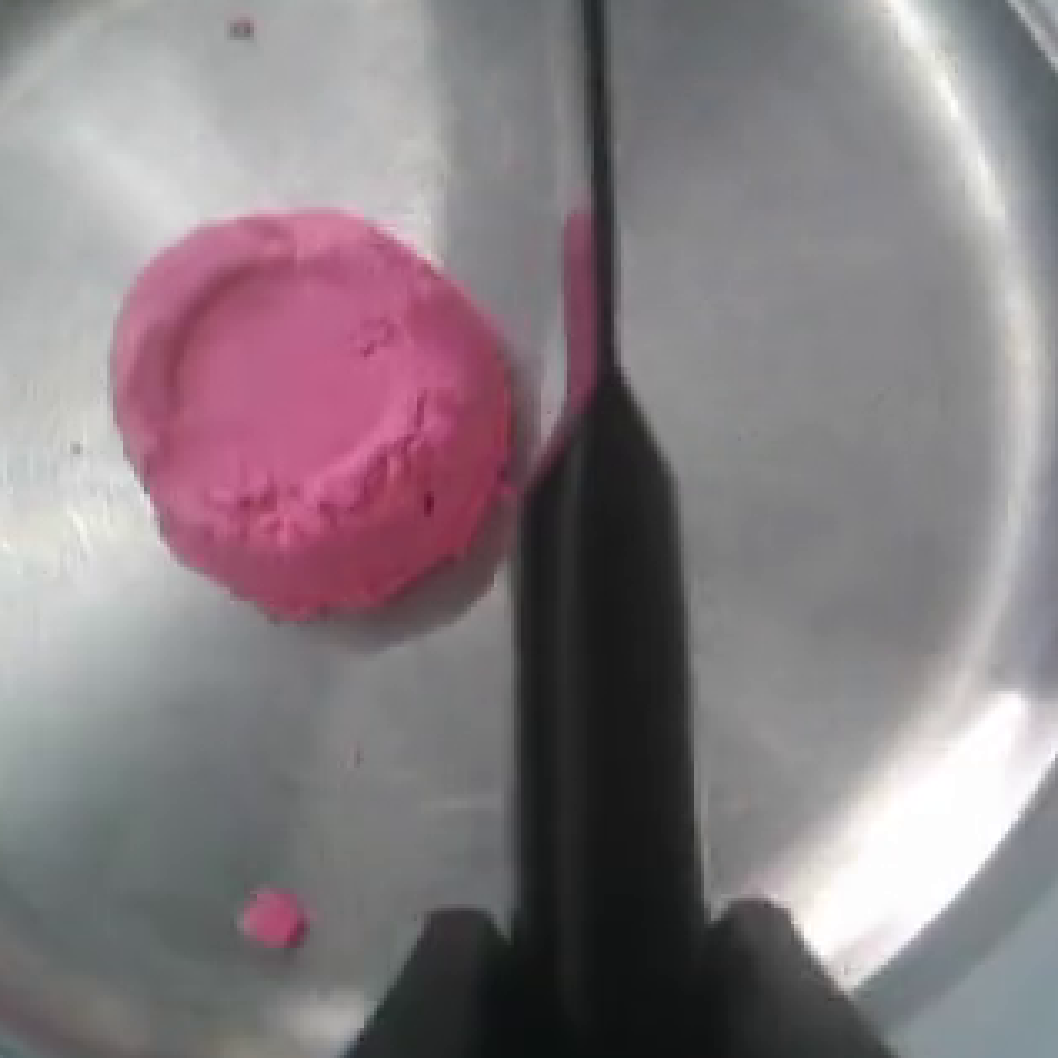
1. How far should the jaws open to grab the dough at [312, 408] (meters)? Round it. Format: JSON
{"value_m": 0.07}
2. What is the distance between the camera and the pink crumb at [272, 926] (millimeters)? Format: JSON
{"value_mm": 290}
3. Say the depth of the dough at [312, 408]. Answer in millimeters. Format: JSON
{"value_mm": 283}
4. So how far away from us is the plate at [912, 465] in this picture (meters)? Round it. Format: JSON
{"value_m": 0.29}
